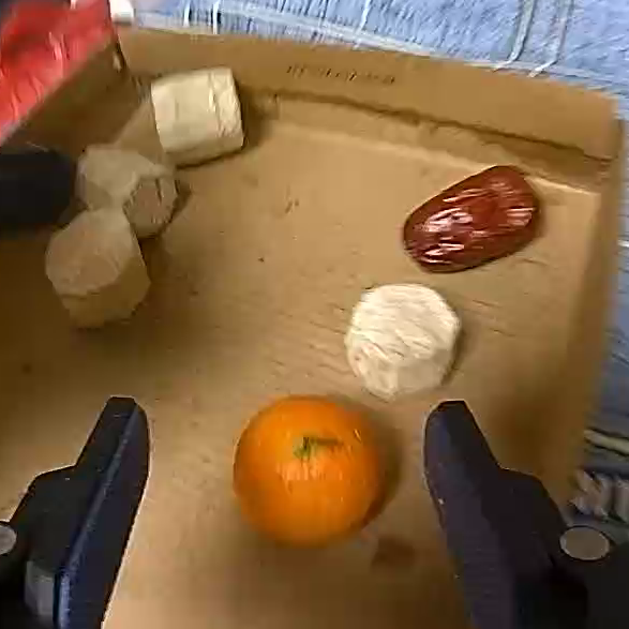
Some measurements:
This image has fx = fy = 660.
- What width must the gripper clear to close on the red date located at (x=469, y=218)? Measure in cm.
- About 2.6 cm.
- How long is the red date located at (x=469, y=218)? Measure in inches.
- About 1.7 in.
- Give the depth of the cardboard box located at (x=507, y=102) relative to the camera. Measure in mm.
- About 200 mm.
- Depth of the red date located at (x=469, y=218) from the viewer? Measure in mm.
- About 184 mm.
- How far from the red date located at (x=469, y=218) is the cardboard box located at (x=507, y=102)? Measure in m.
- About 0.045 m.
